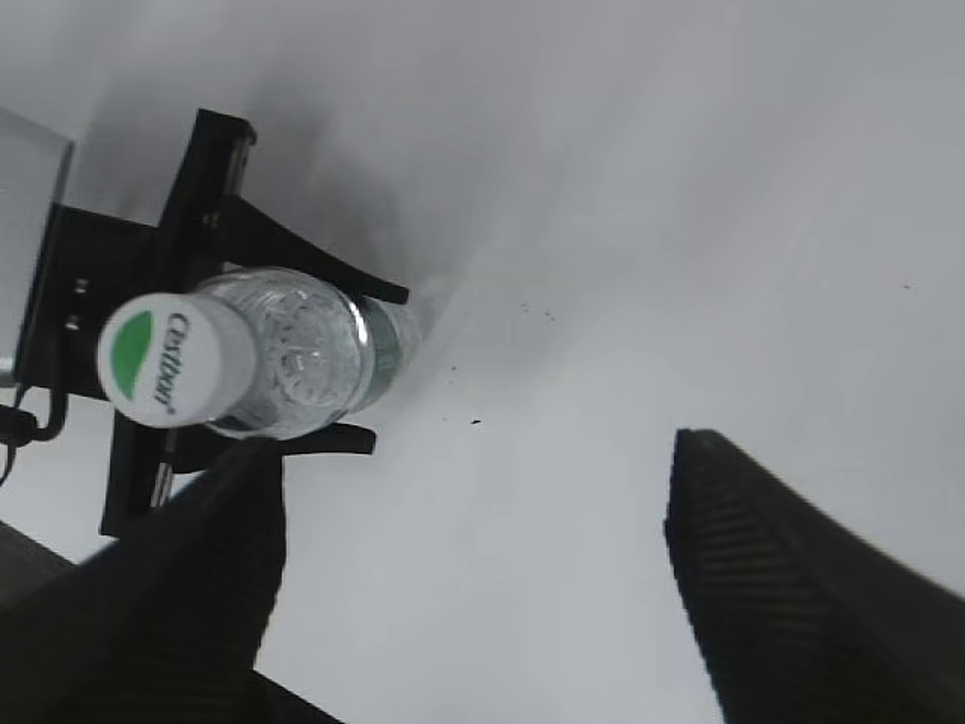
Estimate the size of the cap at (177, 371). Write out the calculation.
Actual span: about 3.0 cm
Opposite edges: (177, 294), (177, 427)
Span in pixels = 427 - 294 = 133 px
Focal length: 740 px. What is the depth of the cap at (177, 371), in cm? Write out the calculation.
Distance = focal length * actual span / span in pixels = 740 * 3.0 / 133 = 16.7 cm
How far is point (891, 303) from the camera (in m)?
0.313
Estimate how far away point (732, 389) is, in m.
0.325
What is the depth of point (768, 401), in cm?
32.4
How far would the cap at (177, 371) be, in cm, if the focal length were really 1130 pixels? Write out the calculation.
Distance = focal length * actual span / span in pixels = 1130 * 3.0 / 133 = 25.5 cm
